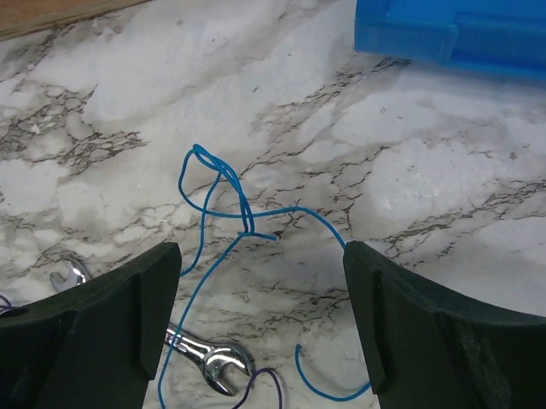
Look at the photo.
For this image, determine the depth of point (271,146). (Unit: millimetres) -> 200
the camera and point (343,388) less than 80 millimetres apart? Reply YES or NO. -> NO
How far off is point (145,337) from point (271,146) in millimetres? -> 127
